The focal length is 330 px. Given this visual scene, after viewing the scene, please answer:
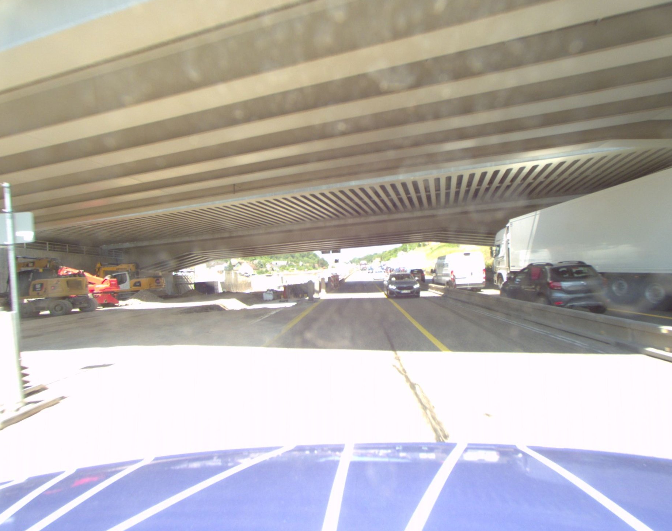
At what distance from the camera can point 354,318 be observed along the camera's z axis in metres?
11.7

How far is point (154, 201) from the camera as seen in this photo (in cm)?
1593

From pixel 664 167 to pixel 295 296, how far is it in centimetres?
2935

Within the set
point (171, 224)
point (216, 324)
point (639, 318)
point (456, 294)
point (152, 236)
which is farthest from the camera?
point (152, 236)

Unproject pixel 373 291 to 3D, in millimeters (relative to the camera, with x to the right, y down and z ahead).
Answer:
(2857, 2036, 25191)

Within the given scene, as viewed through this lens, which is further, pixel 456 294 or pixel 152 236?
pixel 152 236

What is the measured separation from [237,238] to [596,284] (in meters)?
37.5

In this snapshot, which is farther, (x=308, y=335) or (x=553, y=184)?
(x=553, y=184)

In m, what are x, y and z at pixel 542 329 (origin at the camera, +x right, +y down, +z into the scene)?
(5.19, 1.62, 8.11)

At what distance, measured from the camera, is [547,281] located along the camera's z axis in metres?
9.45

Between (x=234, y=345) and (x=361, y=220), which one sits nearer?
(x=234, y=345)

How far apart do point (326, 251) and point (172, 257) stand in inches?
789

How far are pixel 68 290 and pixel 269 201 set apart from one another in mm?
14306

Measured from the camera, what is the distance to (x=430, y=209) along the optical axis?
96.7 ft

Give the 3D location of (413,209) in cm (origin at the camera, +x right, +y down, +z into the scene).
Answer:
(694, -494, 2966)

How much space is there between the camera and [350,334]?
8829mm

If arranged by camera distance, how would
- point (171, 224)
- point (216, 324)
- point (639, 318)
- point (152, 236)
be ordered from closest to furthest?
1. point (639, 318)
2. point (216, 324)
3. point (171, 224)
4. point (152, 236)

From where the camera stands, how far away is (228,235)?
39279 millimetres

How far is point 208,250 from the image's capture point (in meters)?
41.7

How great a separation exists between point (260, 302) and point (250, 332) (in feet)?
69.7

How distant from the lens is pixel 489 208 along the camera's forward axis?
100ft

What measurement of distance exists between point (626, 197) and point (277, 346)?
1151 cm

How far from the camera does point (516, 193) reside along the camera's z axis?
82.5 ft
